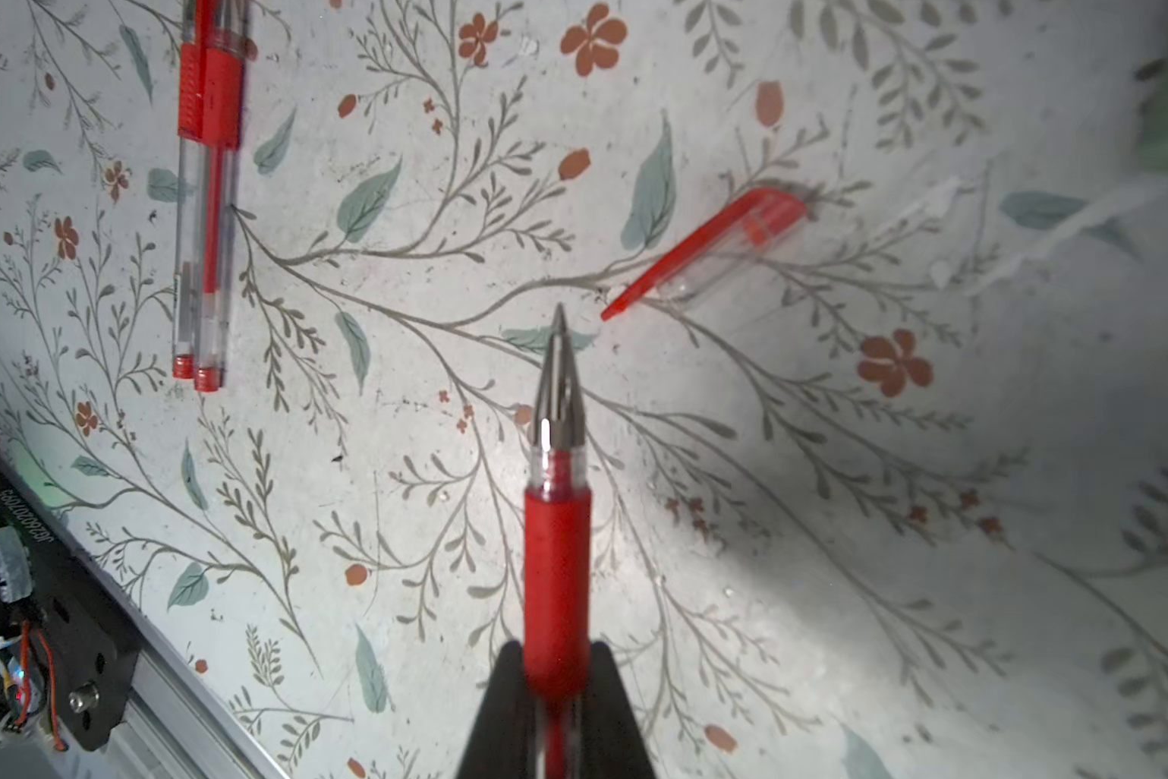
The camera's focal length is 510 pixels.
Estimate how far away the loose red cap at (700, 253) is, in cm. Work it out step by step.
Actual size ≈ 1.3 cm
Edges: (687, 235), (719, 280)
Size in the image = sqrt((719 - 687)^2 + (280 - 235)^2) = 55 px
Distance from the camera = focal length * actual size / size in the image = 510 * 1.3 / 55 = 12.1 cm
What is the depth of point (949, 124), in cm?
10.7
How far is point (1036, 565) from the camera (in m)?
0.11
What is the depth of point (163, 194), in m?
0.20
